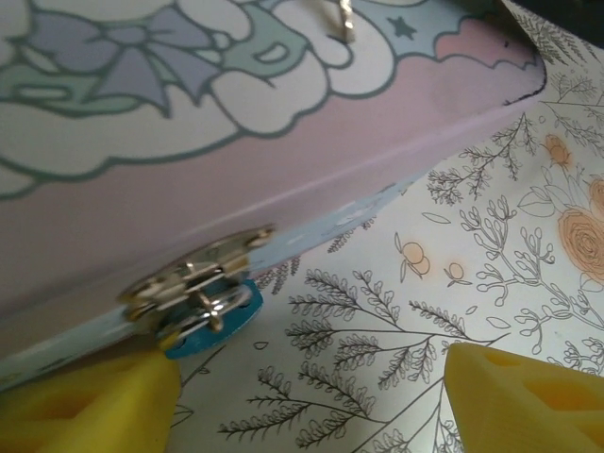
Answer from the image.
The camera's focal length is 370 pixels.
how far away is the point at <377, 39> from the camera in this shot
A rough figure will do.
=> I'd say 0.06 metres.
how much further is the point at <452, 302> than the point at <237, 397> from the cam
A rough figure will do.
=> My estimate is 0.04 metres.
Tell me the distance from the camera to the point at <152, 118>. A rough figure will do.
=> Maybe 0.04 metres.
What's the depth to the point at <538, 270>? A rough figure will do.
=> The camera is 0.16 metres from the point at <538, 270>.
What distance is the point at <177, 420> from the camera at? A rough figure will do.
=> The camera is 0.10 metres from the point at <177, 420>.
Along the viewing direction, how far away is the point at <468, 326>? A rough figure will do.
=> 0.14 metres from the camera.
